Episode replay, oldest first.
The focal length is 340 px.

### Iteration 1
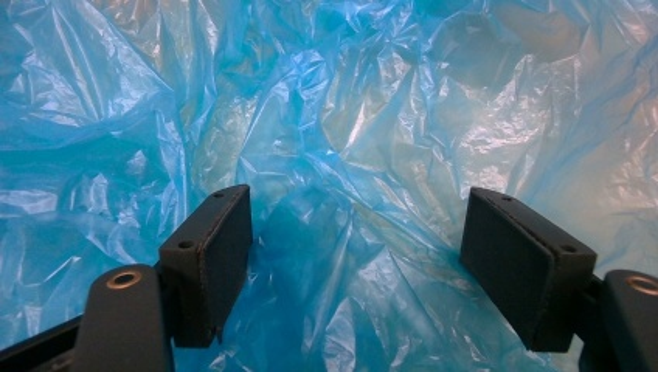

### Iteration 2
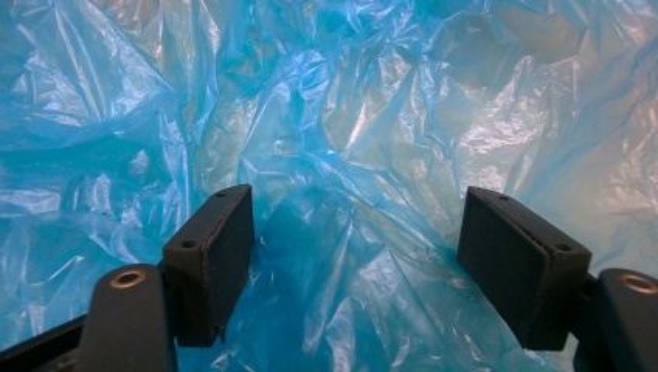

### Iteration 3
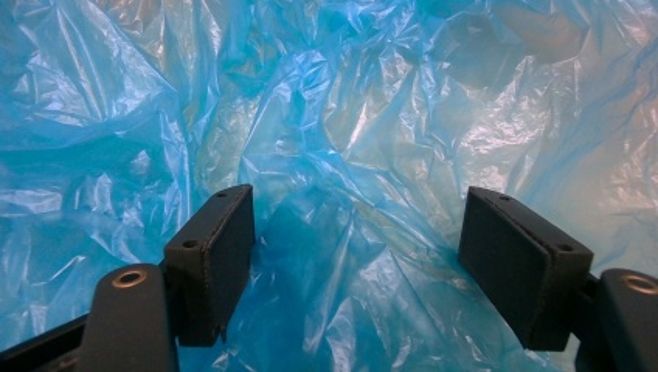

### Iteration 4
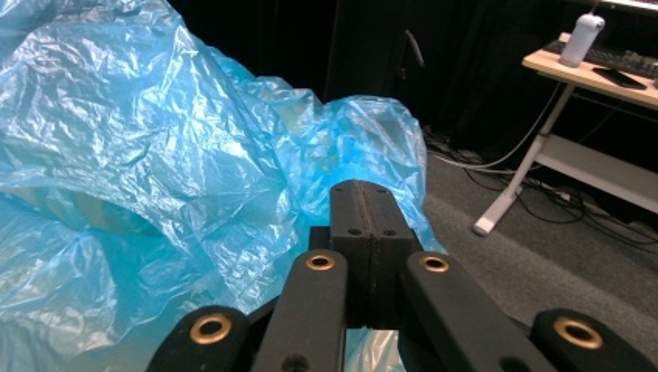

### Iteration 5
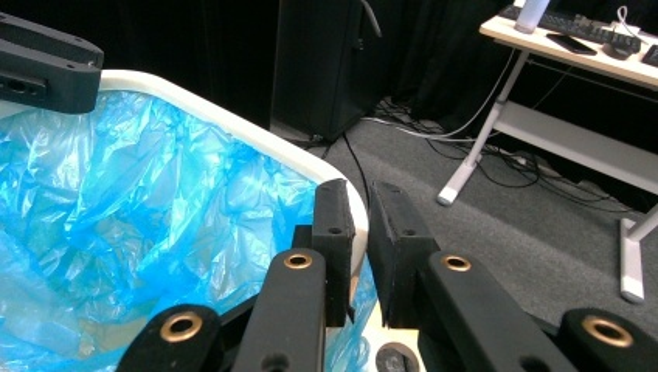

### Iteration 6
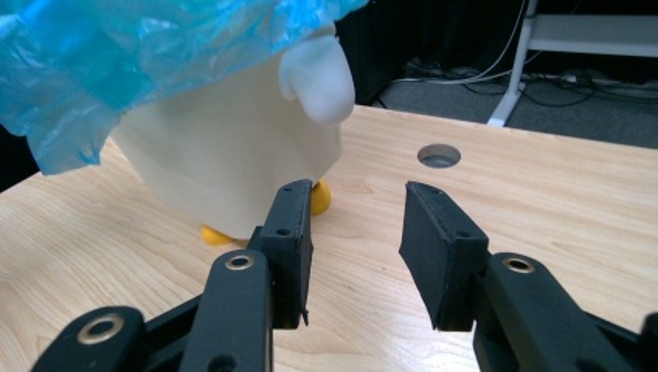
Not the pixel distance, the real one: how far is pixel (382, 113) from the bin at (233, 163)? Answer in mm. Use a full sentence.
From pixel (382, 113) to the bin at (233, 163) it is 328 mm.
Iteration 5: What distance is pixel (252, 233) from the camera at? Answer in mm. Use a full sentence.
The camera is separated from pixel (252, 233) by 166 mm.
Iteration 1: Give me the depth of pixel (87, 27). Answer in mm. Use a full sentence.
The camera depth at pixel (87, 27) is 163 mm.
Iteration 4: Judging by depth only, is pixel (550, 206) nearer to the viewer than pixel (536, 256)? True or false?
false
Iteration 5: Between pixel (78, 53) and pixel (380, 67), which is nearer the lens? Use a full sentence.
Between pixel (380, 67) and pixel (78, 53), the lens is nearest to pixel (78, 53).
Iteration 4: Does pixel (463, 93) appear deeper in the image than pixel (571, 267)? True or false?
true
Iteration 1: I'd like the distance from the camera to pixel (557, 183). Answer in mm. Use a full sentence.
The range from the camera to pixel (557, 183) is 121 mm.
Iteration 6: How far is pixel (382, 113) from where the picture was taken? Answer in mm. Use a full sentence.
In camera coordinates, pixel (382, 113) has a depth of 498 mm.
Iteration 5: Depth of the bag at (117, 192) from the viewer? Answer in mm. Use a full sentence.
The z-distance from the camera to the bag at (117, 192) is 168 mm.
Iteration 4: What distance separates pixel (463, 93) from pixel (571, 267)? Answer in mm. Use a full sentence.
Measured in 3D, the distance from pixel (463, 93) to pixel (571, 267) is 1050 mm.
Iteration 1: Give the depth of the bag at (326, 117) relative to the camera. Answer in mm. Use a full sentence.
Relative to the camera, the bag at (326, 117) sits at a depth of 133 mm.
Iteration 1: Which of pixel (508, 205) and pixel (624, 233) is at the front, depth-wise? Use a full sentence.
Between pixel (508, 205) and pixel (624, 233), the one that comes first in depth is pixel (508, 205).
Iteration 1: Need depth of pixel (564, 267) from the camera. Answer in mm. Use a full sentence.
The camera depth at pixel (564, 267) is 63 mm.
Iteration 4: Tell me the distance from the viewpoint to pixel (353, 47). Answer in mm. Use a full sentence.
The depth of pixel (353, 47) is 1407 mm.
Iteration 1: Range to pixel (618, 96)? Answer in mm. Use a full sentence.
The z-distance from the camera to pixel (618, 96) is 141 mm.
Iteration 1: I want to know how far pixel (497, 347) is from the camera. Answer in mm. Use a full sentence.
The camera depth at pixel (497, 347) is 89 mm.
